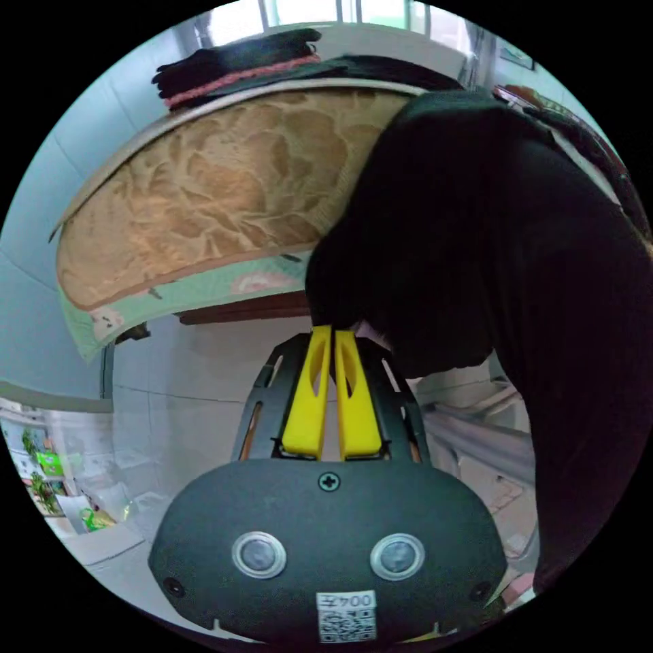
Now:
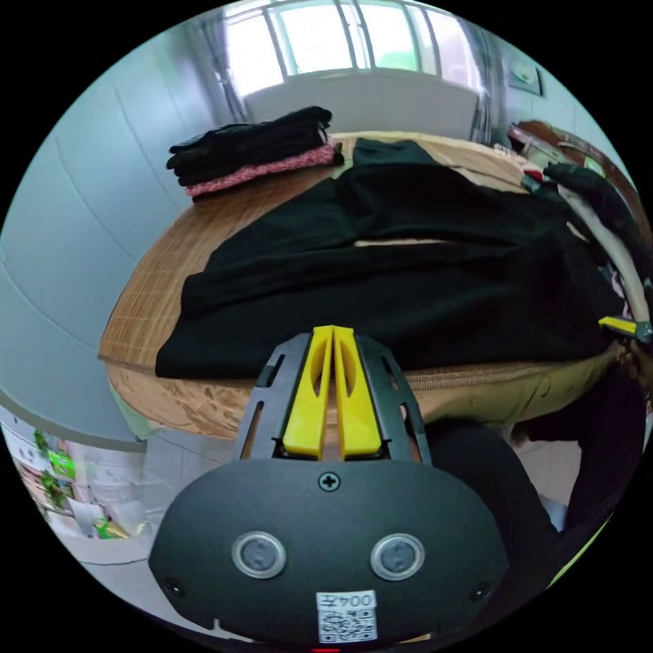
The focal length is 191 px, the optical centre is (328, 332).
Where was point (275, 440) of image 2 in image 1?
on the gripper
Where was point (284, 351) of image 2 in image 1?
moved
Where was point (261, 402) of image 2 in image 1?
on the gripper
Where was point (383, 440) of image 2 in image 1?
on the gripper
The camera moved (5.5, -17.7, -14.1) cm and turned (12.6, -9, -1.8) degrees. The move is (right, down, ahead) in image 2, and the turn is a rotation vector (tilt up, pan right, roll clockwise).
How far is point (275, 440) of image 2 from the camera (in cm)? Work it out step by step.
Match in image 1: it moves with the camera, so can't triangulate
Depth by eye ≈ 6.2 cm
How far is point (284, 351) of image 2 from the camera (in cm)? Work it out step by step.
Match in image 1: it moved, so can't triangulate
Depth by eye ≈ 9.9 cm
